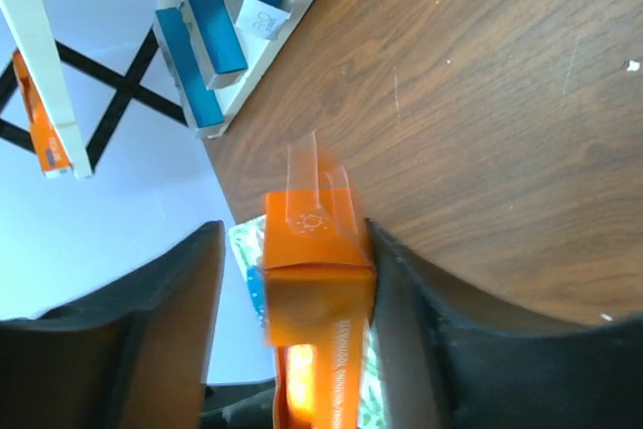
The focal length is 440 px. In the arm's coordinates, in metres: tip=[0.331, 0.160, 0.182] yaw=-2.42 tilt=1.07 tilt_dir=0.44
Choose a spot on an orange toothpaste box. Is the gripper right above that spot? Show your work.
Orange toothpaste box: pixel (320, 272)
Spot straight below the gripper: (588, 114)
Error right in the image ≈ 0.029 m (measured in the arm's xy plane; from this camera angle, the point appears left of the landing spot)
Error up in the image ≈ 0.010 m (measured in the arm's xy plane; from this camera angle, the point appears below the landing spot)
Image right, in the arm's axes = (cos(yaw), sin(yaw)) = (cos(-2.42), sin(-2.42)) = (-0.751, -0.661)
Image up, in the arm's axes = (-sin(yaw), cos(yaw)) = (0.661, -0.751)
Move = error right × image right + error up × image up = 0.029 × (-0.751, -0.661) + 0.010 × (0.661, -0.751) = (-0.015, -0.027) m
Goal = tip + move = (0.331, 0.160) + (-0.015, -0.027) = (0.316, 0.133) m
Distance to move = √((-0.015)² + (-0.027)²) = 0.031 m
Lined up (within 0.02 m)? 0.031 ≥ 0.02, so no
